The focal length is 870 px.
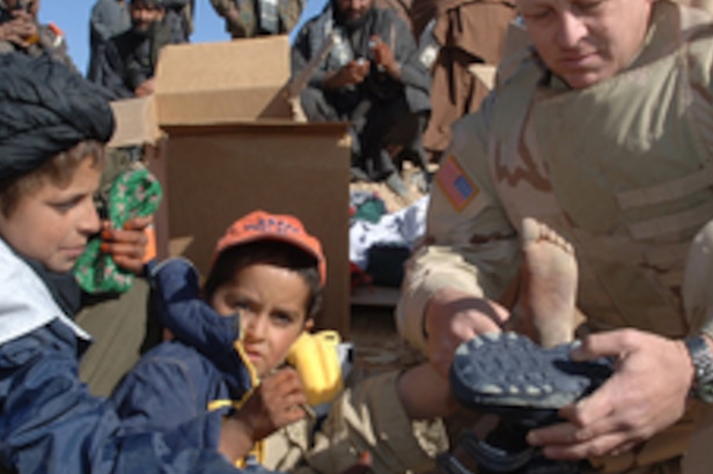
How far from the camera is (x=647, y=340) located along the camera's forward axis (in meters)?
1.56

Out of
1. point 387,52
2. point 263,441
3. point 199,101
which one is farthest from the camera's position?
point 387,52

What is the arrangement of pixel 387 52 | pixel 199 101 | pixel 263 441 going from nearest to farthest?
1. pixel 263 441
2. pixel 199 101
3. pixel 387 52

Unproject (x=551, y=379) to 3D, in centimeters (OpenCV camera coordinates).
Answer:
(34, 25, 149)

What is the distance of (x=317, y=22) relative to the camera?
6.56 metres

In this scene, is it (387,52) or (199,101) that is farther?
(387,52)

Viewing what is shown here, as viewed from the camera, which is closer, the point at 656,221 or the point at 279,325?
the point at 656,221

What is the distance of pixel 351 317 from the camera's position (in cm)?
381

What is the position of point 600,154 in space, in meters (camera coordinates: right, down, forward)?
(0.55, -0.19, 1.98)

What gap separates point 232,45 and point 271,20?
3909 millimetres

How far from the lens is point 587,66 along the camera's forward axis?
197cm

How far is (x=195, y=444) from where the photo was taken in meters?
1.79

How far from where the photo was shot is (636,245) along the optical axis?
202cm

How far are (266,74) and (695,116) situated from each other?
2.45m

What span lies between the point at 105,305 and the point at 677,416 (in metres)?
1.46

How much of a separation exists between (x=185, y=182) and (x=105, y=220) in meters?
0.93

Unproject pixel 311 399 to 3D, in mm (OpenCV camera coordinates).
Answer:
(-126, 458, 2421)

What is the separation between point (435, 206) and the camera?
2.34 metres

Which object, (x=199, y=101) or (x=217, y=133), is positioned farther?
(x=199, y=101)

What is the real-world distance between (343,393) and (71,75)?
0.98 m

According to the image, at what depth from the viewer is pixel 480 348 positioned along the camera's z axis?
62.3 inches

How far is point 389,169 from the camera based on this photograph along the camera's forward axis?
6404 millimetres

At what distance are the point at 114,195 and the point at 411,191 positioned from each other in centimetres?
422
